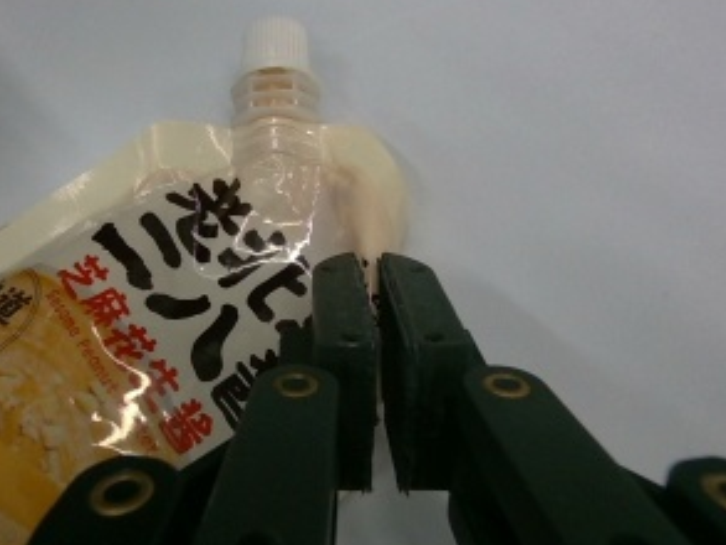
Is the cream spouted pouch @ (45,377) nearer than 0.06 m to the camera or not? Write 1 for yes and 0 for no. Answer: 0
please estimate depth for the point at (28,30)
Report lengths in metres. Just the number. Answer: 0.16
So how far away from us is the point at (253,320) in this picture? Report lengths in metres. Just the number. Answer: 0.11
